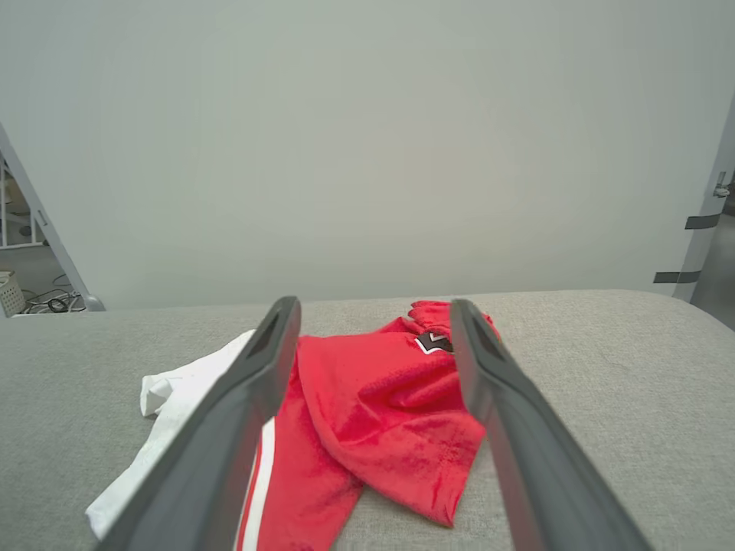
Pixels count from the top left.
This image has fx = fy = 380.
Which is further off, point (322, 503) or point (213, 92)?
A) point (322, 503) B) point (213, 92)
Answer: B) point (213, 92)
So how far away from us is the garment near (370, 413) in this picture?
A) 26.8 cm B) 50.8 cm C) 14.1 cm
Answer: A) 26.8 cm
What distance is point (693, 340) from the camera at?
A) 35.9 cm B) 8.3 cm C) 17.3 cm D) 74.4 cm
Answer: A) 35.9 cm
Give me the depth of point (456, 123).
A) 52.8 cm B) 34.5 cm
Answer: A) 52.8 cm
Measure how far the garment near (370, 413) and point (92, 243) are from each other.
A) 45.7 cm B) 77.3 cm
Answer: B) 77.3 cm
